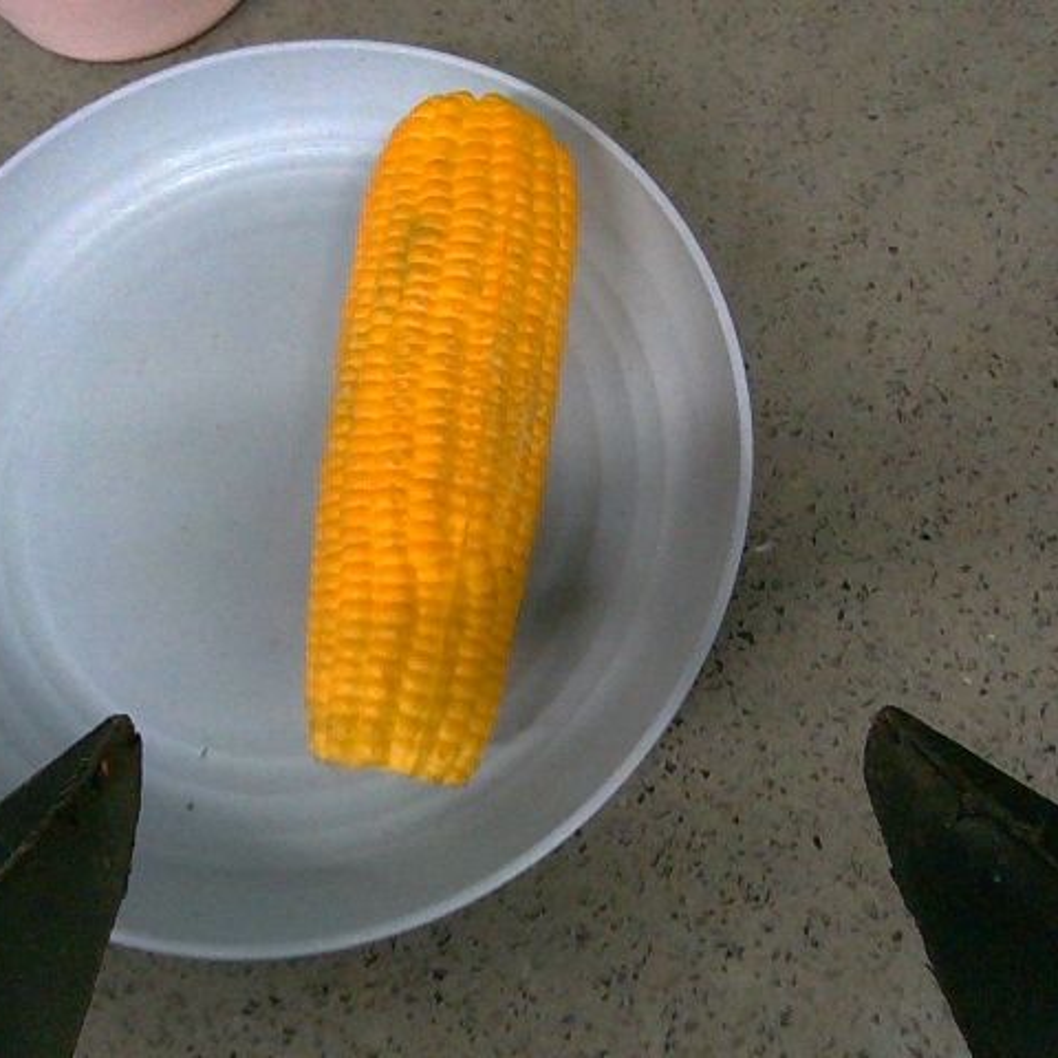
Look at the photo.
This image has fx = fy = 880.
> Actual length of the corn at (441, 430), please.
5.8 in
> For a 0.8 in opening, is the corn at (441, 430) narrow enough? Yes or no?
no
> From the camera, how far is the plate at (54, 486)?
9.3 in
